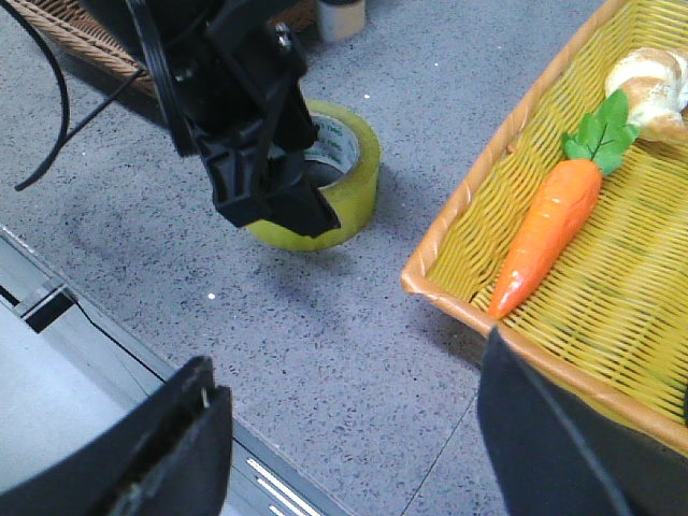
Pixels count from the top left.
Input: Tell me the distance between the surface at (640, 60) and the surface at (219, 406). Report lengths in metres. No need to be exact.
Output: 0.44 m
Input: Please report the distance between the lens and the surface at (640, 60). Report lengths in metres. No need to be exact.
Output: 0.42 m
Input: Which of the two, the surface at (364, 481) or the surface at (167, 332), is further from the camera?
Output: The surface at (167, 332)
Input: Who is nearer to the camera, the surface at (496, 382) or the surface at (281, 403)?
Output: The surface at (496, 382)
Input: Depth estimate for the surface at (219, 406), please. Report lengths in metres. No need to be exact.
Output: 0.11 m
